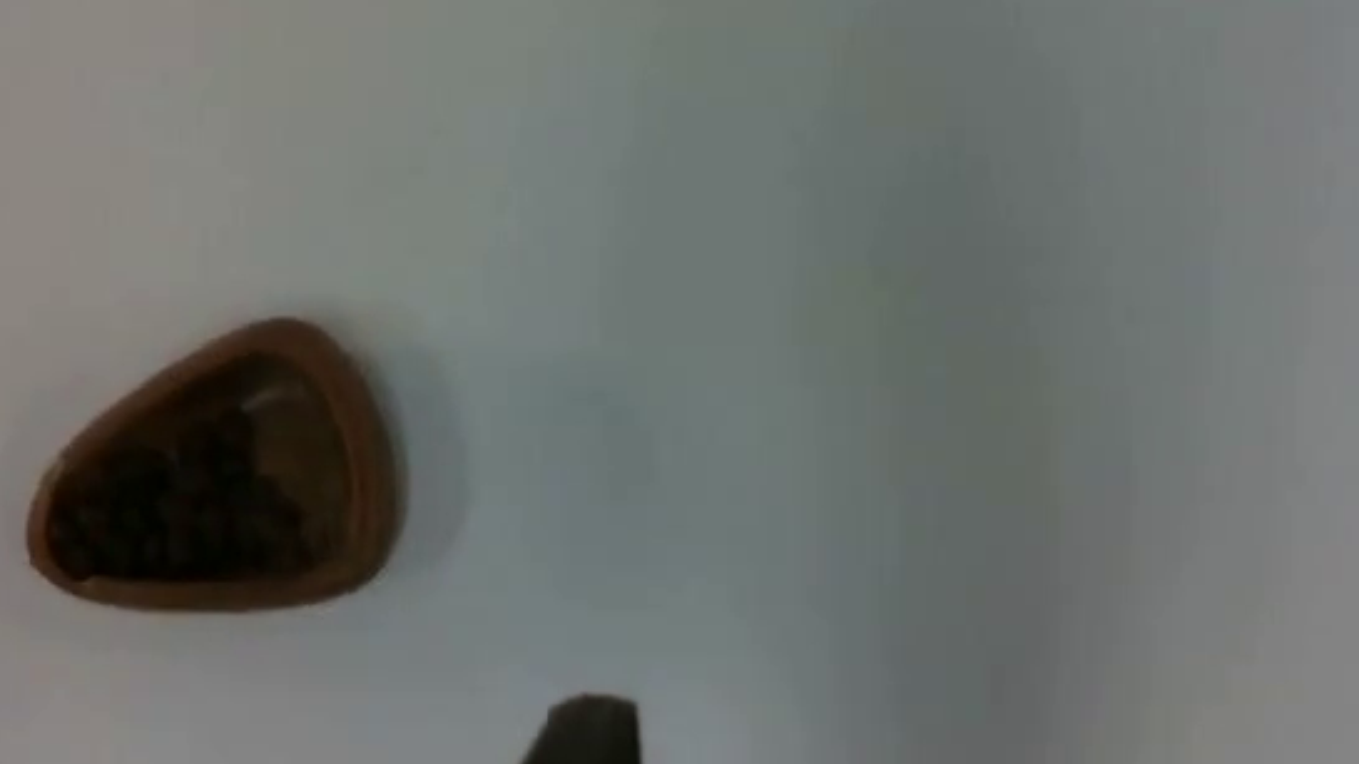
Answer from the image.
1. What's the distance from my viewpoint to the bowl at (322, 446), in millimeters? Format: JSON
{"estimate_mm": 411}
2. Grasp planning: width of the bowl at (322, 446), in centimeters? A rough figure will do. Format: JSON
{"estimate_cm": 9}
